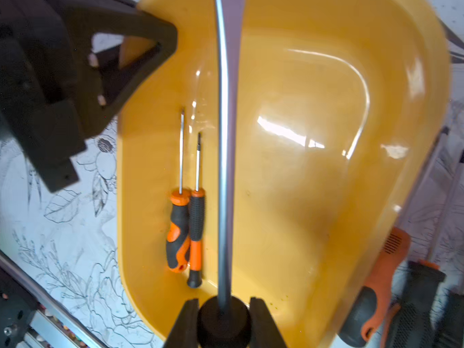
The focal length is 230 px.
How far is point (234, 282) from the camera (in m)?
0.217
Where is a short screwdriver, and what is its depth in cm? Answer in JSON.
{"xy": [178, 241], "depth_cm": 22.0}
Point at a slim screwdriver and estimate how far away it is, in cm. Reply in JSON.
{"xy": [198, 194], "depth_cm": 21.0}
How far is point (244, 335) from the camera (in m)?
0.083
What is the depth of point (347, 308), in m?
0.116
